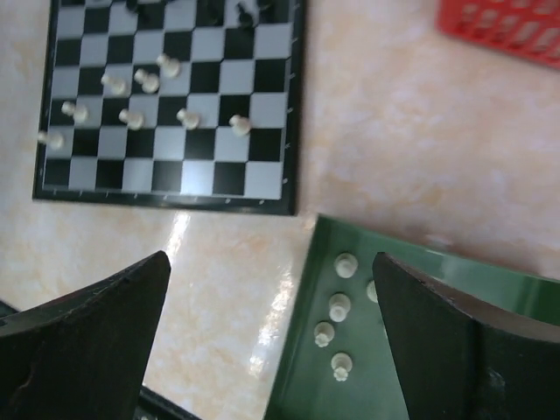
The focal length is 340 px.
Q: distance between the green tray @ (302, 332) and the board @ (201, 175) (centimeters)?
17.1
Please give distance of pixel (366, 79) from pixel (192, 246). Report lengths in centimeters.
22.8
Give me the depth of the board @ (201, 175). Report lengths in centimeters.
32.1
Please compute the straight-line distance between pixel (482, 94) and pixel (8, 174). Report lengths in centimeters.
49.8
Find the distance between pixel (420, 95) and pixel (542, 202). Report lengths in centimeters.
13.3
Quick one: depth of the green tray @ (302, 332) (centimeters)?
30.7
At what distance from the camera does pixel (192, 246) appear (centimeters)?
33.7
